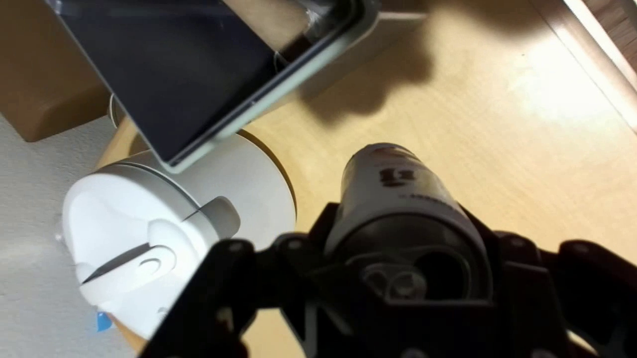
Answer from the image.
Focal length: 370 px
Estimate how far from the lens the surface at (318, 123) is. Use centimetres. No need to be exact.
56 centimetres
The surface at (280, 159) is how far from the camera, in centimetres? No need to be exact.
61 centimetres
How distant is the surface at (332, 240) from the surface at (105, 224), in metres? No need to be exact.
0.42 metres
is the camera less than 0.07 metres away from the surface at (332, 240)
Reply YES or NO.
NO
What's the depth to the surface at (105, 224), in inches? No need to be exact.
18 inches
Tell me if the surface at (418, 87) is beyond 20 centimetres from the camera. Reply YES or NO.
YES
